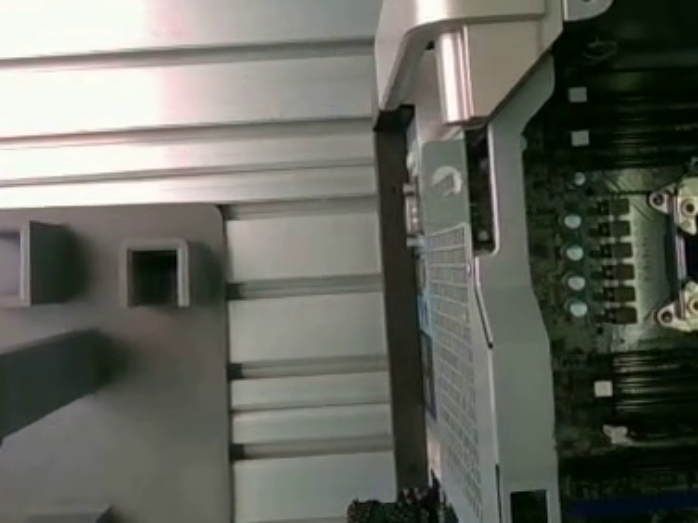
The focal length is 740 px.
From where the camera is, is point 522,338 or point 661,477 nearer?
point 522,338

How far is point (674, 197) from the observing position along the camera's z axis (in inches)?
13.75

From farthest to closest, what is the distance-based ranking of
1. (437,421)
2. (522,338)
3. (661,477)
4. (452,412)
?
1. (661,477)
2. (437,421)
3. (452,412)
4. (522,338)

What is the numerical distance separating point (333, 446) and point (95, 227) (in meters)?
0.160

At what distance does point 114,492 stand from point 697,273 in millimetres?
299

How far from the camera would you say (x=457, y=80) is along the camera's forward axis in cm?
20.7

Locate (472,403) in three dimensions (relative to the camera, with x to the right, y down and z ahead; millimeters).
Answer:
(38, 44, 230)

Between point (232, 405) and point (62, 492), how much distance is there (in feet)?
0.304

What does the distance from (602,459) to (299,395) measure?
5.80 inches

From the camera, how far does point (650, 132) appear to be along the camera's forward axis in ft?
1.149

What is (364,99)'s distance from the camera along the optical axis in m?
0.368

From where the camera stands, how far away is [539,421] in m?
0.198

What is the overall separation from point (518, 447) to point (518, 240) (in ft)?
0.192

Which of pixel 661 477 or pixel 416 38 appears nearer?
pixel 416 38

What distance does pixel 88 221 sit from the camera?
1.182 feet

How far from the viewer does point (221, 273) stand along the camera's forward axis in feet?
1.189

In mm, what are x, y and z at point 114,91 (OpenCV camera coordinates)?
(-118, -85, 365)

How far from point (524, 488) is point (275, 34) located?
10.13 inches

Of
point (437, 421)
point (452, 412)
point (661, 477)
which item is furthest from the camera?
point (661, 477)

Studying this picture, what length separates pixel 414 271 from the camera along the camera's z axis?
35.1cm

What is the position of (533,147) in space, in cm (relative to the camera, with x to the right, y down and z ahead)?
(8.8, -5.4, 35.0)

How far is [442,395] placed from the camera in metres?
0.294

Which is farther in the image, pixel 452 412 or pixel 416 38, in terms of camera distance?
pixel 452 412
